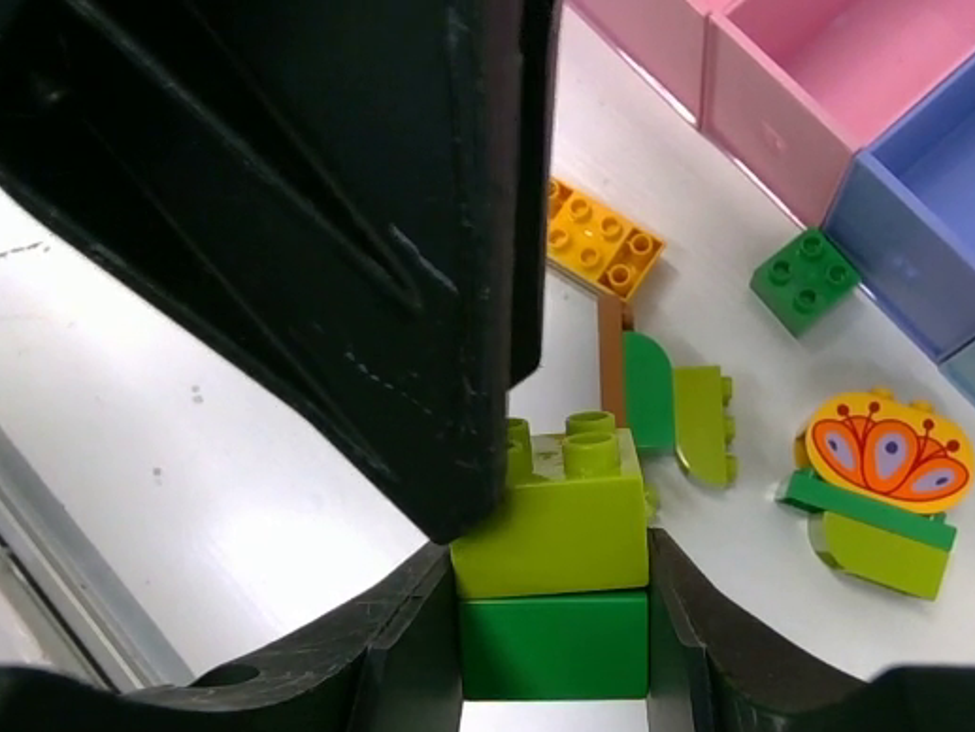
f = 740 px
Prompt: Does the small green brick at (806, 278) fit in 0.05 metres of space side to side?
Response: Yes

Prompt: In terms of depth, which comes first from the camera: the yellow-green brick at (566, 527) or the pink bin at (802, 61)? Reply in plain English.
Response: In this photo, of the yellow-green brick at (566, 527) and the pink bin at (802, 61), the one closer to the camera is the yellow-green brick.

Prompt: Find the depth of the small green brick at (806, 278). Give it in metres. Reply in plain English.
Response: The estimated depth of the small green brick at (806, 278) from the camera is 0.306 metres.

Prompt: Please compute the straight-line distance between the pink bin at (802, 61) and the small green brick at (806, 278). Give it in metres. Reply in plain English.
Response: Between the pink bin at (802, 61) and the small green brick at (806, 278), the distance is 0.110 metres.

